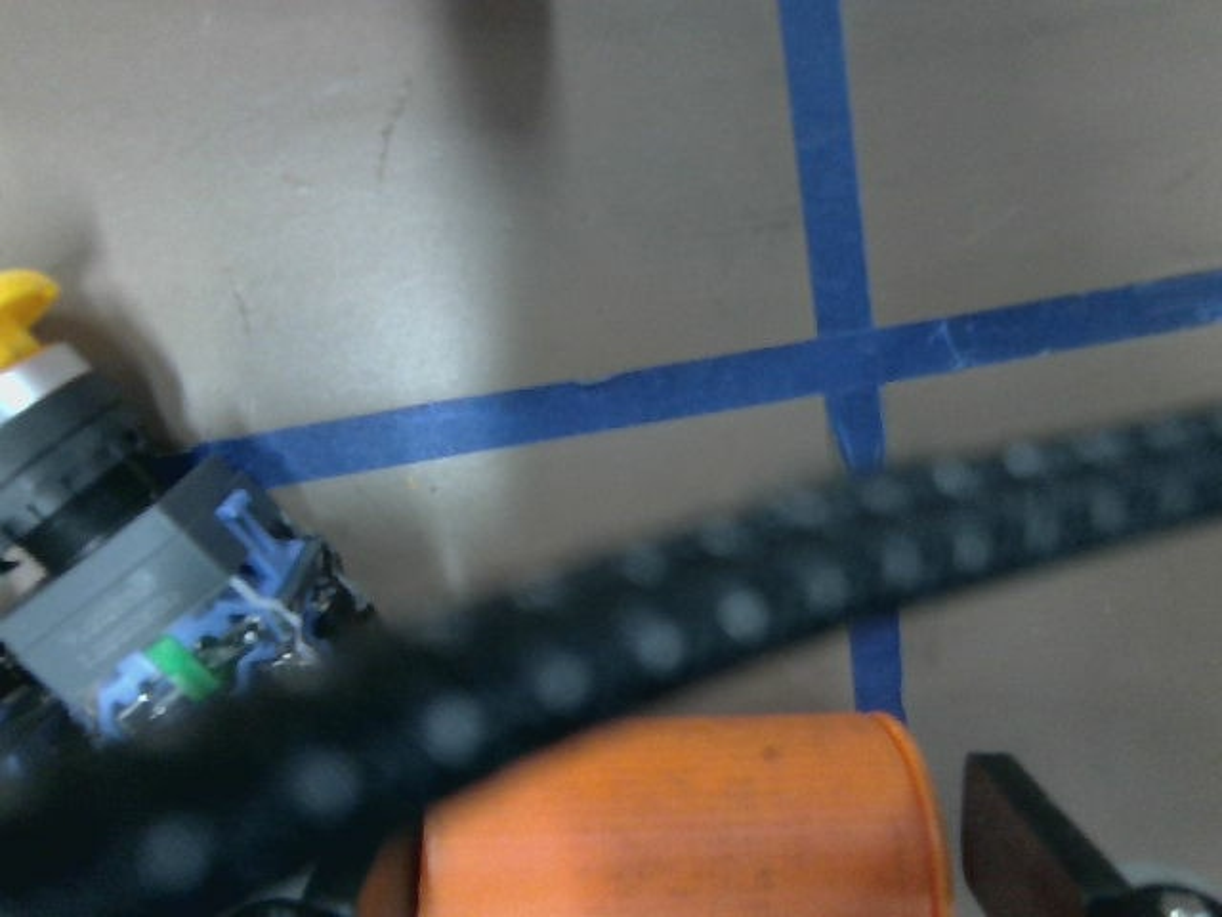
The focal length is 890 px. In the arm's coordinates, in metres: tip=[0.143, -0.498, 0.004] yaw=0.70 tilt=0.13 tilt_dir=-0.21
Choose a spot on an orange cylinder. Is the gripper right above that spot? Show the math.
Orange cylinder: pixel (791, 816)
Going straight down, the gripper lands at: (685, 779)
Gap right in the image ≈ 0.013 m
Gap up in the image ≈ 0.008 m, ignoring height (the point only appears below the landing spot because of the viewpoint)
Image right, in the arm's axes = (cos(yaw), sin(yaw)) = (cos(0.70), sin(0.70)) = (0.765, 0.644)
Image up, in the arm's axes = (-sin(yaw), cos(yaw)) = (-0.644, 0.765)
Move = gap right * image right + gap up * image up = 0.013 * (0.765, 0.644) + 0.008 * (-0.644, 0.765) = (0.005, 0.014) m
New position = tip + move = (0.143, -0.498) + (0.005, 0.014) = (0.148, -0.484) m
Distance to move = sqrt(0.005^2 + 0.014^2) = 0.015 m
Lined up (within 0.02 m)? 0.015 < 0.02, so yes
